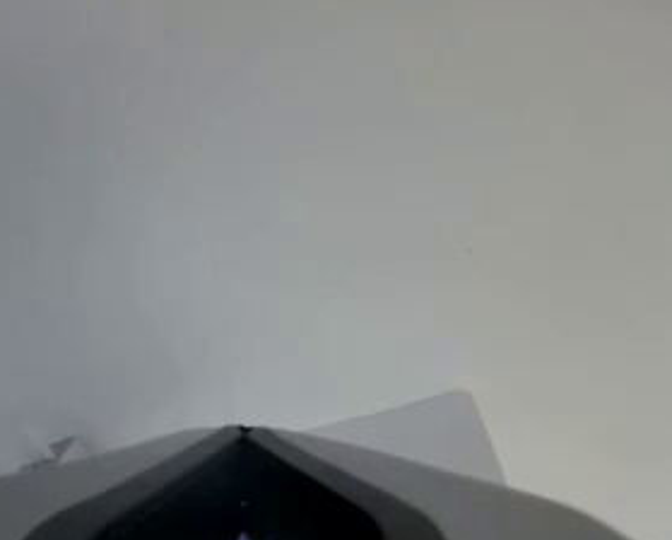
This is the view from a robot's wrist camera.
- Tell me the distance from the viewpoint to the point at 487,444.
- Roughly 36.3 centimeters.
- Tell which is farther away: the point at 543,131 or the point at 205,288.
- The point at 205,288.
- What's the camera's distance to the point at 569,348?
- Roughly 43.6 centimeters.
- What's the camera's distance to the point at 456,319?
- Roughly 43.2 centimeters.
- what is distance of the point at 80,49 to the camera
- Roughly 35.5 centimeters.
